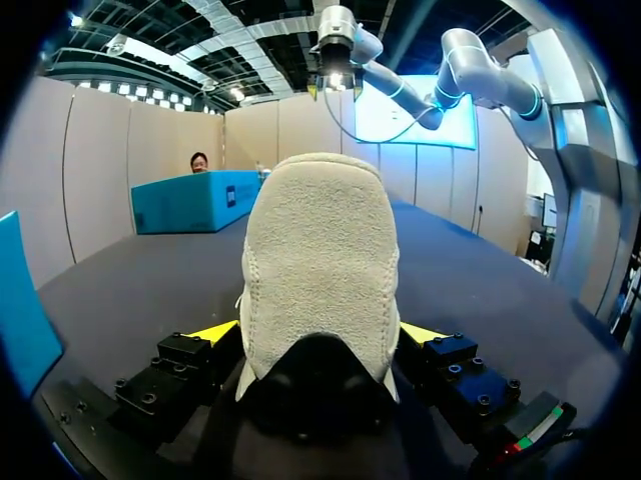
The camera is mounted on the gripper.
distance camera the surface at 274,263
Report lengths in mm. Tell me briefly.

The surface at 274,263 sits about 65 mm away.

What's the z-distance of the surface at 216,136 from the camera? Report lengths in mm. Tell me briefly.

Depth: 2364 mm.

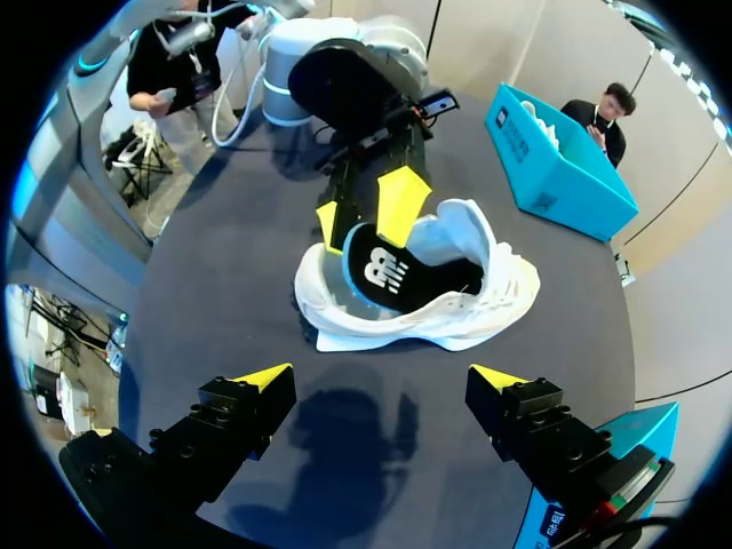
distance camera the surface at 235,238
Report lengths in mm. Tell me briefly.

The surface at 235,238 sits about 300 mm away.

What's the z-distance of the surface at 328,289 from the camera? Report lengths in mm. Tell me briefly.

Depth: 179 mm.

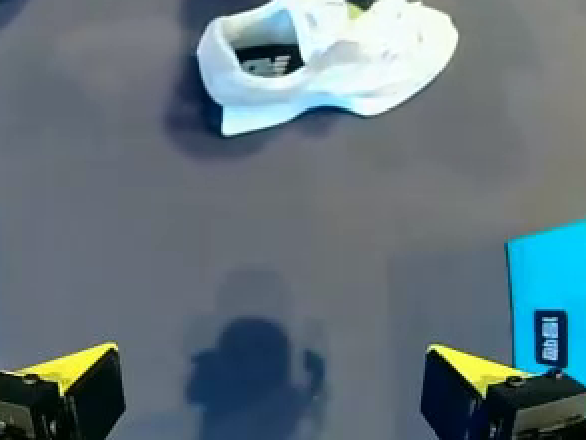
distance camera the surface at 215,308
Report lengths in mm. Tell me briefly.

The surface at 215,308 sits about 398 mm away.

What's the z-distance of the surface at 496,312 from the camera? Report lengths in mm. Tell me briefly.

Depth: 420 mm.

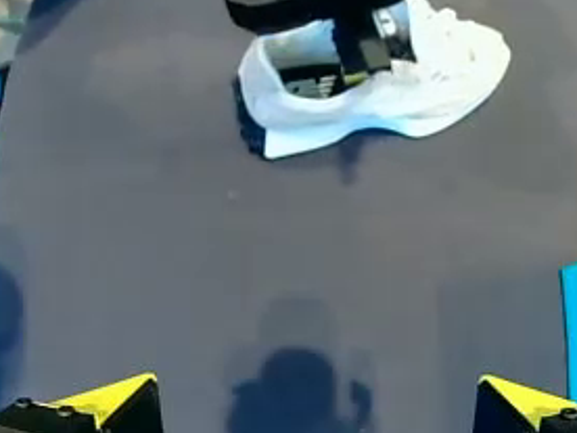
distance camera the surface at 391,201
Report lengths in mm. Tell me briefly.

The surface at 391,201 sits about 423 mm away.

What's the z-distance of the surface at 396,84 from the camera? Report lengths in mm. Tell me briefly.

Depth: 359 mm.

